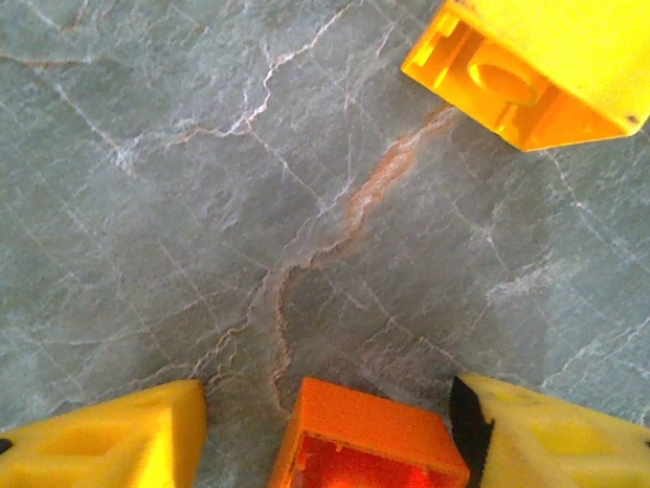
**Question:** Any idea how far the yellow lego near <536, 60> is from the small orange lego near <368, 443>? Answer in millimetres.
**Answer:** 68

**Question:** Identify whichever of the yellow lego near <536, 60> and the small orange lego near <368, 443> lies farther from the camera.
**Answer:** small orange lego

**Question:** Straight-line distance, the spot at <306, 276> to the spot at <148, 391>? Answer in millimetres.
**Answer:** 40

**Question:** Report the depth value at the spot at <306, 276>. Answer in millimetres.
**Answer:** 90

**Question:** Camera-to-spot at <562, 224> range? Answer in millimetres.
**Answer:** 90

